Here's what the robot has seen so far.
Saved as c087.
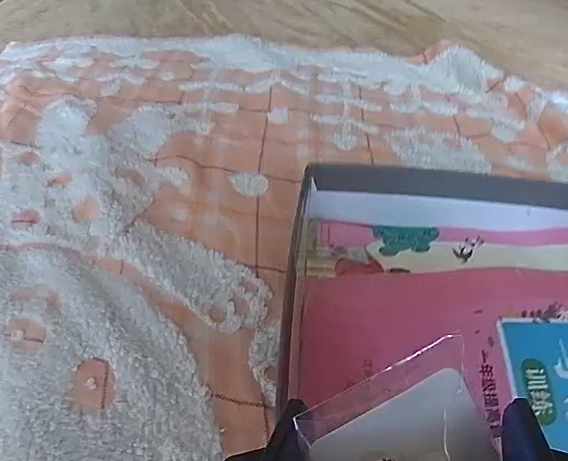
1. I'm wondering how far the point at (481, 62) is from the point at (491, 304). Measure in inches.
10.8
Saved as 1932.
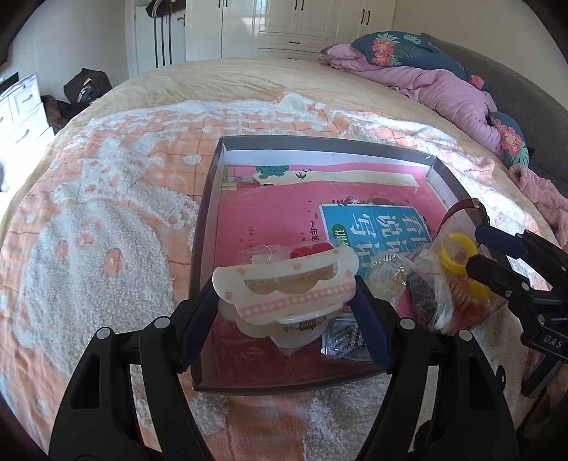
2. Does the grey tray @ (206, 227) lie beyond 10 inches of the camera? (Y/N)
N
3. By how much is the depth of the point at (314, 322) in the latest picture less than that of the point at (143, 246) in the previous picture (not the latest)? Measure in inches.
6.5
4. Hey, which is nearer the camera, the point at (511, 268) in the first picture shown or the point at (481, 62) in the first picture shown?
point at (511, 268) in the first picture shown
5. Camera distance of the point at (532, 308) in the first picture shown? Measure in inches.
9.2
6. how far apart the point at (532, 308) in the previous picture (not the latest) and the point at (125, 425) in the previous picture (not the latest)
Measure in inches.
8.1
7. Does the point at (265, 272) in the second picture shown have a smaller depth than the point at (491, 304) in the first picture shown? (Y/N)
Y
